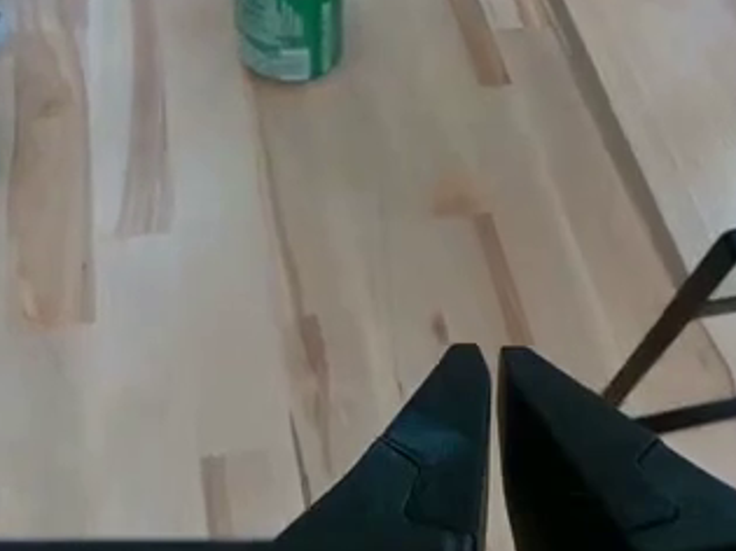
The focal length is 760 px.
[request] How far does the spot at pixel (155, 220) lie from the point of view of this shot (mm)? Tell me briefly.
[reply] It's 427 mm away.
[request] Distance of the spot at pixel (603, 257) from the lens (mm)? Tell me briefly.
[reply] Estimated at 427 mm.
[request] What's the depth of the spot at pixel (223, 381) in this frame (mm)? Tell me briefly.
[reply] Somewhere near 382 mm.
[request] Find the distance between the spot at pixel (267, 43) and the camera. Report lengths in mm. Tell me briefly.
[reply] 444 mm or so.
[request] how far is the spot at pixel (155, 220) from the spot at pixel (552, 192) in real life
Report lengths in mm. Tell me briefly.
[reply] 229 mm
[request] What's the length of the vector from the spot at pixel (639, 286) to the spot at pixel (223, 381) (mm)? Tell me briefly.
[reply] Approximately 232 mm.
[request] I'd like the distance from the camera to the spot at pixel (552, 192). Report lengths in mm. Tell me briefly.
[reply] I'd say 448 mm.
